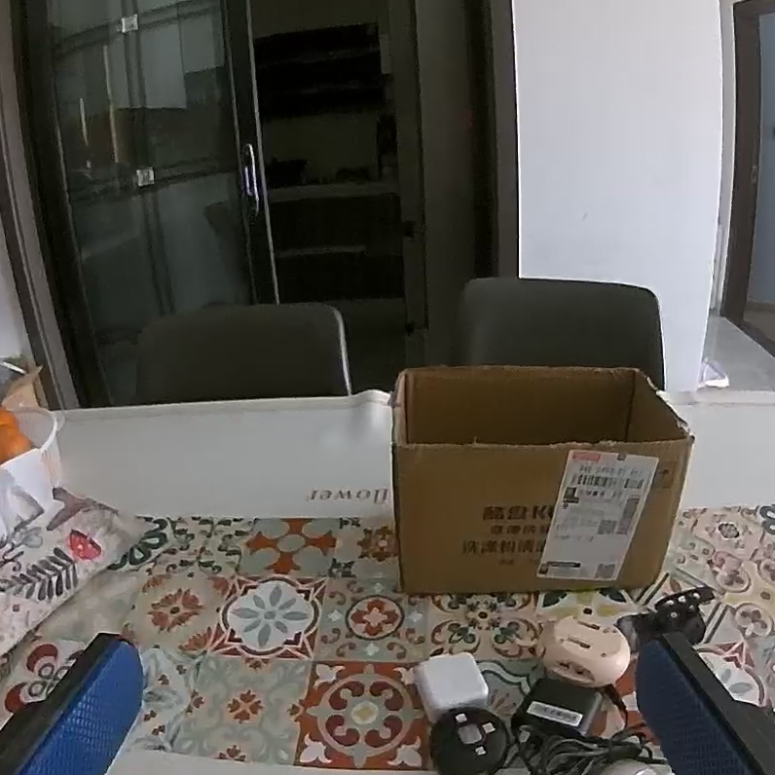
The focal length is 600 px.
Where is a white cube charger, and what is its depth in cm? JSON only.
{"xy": [452, 682], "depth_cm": 40.9}
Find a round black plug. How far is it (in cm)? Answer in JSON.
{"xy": [466, 745], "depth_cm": 36.5}
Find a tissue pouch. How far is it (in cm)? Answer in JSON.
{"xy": [36, 563], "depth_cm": 49.9}
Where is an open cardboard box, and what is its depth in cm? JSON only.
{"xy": [537, 480], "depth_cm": 44.6}
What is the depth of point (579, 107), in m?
1.318
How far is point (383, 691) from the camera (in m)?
0.439
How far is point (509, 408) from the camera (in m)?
0.573
